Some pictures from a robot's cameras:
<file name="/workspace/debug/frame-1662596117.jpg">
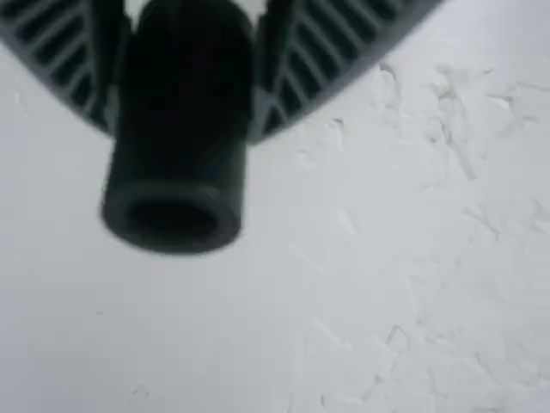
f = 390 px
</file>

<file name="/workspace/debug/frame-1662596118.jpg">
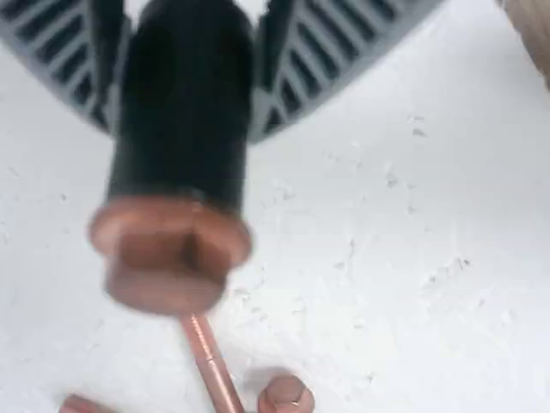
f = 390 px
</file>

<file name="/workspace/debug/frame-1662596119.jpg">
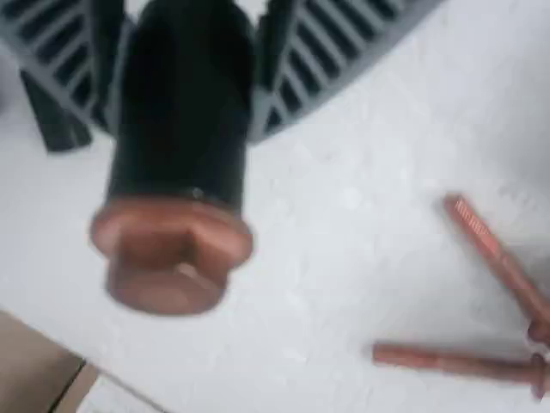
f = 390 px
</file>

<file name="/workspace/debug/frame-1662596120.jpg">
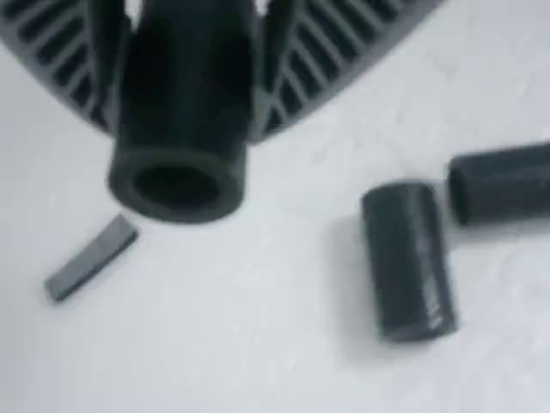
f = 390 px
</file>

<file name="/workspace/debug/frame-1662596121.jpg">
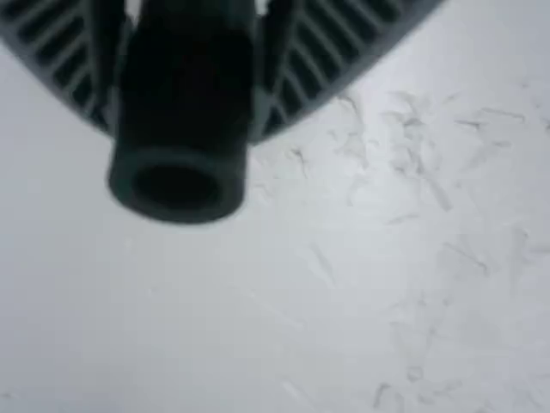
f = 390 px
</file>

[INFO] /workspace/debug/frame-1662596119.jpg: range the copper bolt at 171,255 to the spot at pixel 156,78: 5 centimeters.
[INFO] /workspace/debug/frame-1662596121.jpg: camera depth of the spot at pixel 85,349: 23 centimeters.
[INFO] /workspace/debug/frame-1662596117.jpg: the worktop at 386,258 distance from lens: 24 centimeters.
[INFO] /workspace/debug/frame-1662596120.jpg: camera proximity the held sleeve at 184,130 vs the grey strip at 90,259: The held sleeve.
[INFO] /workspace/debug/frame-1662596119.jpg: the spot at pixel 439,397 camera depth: 26 centimeters.
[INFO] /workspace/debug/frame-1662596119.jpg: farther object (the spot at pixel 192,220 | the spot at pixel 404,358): The spot at pixel 404,358.
